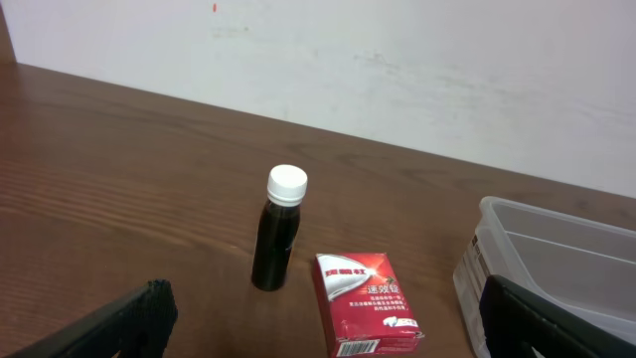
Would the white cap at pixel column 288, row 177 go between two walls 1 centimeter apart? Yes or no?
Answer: no
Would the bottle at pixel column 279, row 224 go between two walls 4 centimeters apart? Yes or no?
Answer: yes
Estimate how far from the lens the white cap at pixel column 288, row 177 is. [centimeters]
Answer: 23.9 centimeters
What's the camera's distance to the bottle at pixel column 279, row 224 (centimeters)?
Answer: 25.1 centimeters
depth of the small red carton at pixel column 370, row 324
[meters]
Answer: 0.244 meters
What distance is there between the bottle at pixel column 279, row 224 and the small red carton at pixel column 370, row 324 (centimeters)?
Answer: 10.3 centimeters
